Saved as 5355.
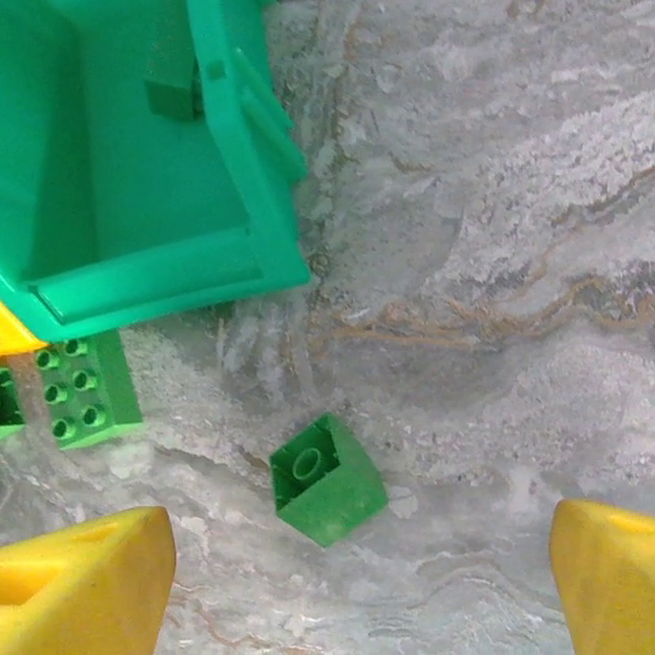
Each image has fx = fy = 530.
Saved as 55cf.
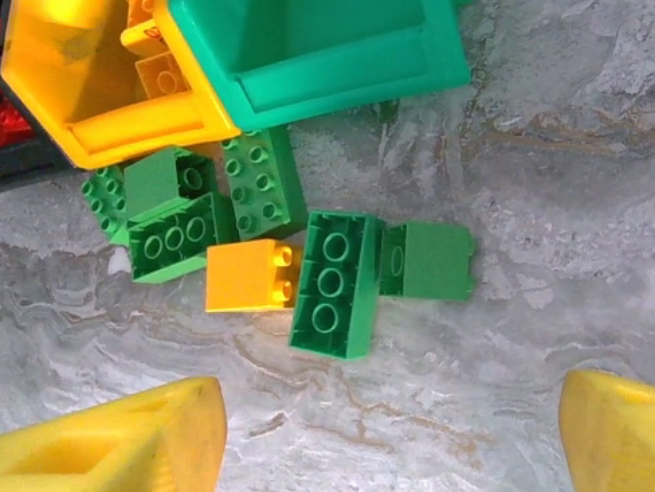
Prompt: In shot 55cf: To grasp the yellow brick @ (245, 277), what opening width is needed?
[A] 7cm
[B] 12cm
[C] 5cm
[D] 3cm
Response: C

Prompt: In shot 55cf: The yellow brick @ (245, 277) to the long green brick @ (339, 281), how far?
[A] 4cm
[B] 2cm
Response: A

